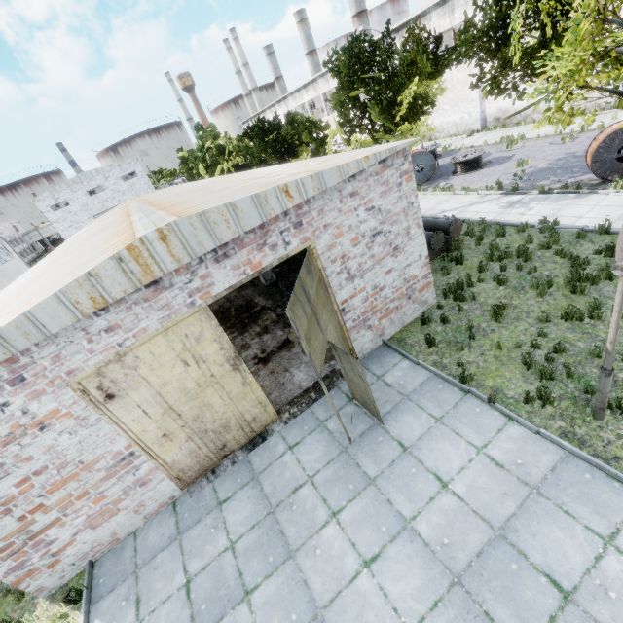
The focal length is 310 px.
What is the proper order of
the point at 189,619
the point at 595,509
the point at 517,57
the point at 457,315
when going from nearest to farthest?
the point at 595,509 → the point at 189,619 → the point at 517,57 → the point at 457,315

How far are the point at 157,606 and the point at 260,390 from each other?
14.6ft

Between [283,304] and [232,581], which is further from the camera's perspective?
[283,304]

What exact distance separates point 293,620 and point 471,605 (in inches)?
110

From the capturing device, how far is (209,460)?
7898 mm

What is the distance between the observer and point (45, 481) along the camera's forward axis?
6.15 metres

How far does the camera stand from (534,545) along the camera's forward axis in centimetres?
479

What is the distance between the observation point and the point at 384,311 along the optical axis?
935cm

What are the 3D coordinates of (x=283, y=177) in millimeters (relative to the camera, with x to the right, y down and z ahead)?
(-683, -3297, 7672)

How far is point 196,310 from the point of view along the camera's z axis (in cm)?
656

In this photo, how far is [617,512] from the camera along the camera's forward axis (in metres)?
4.76

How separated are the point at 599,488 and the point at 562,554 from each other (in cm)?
129

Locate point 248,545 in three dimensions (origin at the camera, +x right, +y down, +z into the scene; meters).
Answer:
(-1.26, 4.71, 6.27)

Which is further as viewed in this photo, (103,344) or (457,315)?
(457,315)

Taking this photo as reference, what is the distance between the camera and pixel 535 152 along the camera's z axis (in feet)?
60.6

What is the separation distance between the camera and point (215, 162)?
2969cm

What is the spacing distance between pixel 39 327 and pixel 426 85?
15.5 m

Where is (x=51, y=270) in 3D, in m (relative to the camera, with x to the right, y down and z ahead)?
(-7.69, -1.22, 9.20)

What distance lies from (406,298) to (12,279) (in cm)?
4666

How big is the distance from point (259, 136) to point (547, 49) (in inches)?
718

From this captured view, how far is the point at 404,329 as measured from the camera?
9875 mm

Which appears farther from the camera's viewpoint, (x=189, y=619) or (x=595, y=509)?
(x=189, y=619)

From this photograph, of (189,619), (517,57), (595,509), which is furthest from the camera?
(517,57)
